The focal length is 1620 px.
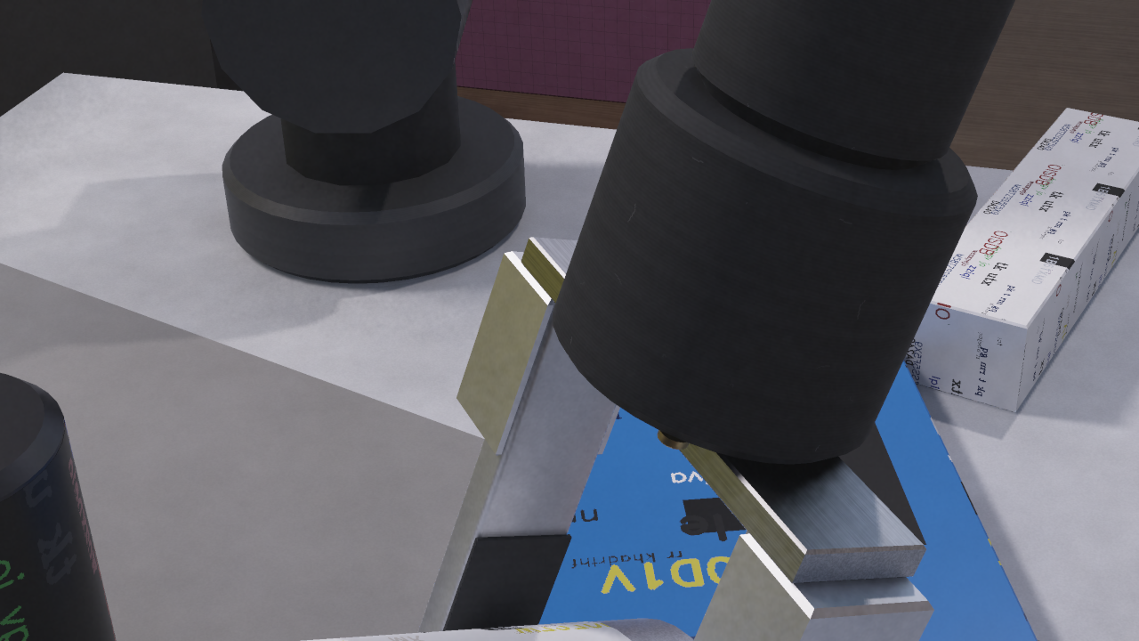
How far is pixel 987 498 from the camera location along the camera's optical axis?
0.57 metres

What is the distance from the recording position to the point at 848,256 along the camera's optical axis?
0.23m

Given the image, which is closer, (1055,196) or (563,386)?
(563,386)

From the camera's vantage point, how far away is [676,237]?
232 millimetres

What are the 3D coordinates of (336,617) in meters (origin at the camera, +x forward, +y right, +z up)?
(0.520, -0.075, -0.095)

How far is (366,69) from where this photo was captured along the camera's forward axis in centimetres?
66.2

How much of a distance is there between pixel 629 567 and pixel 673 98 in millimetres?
302

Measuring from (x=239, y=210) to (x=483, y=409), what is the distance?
43.5 cm

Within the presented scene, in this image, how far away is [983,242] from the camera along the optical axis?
0.64 meters

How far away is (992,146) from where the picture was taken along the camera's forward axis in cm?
265.1

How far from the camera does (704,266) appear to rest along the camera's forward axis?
231mm

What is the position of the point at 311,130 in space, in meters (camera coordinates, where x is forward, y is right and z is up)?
(0.678, -0.108, 0.079)

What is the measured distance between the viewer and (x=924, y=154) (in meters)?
0.23

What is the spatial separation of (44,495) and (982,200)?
0.49 meters

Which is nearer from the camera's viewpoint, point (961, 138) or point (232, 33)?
point (232, 33)

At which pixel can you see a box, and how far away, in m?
(1031, 262), 0.629 m

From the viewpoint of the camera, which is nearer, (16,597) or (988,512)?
(16,597)

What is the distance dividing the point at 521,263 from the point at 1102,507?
0.34 meters
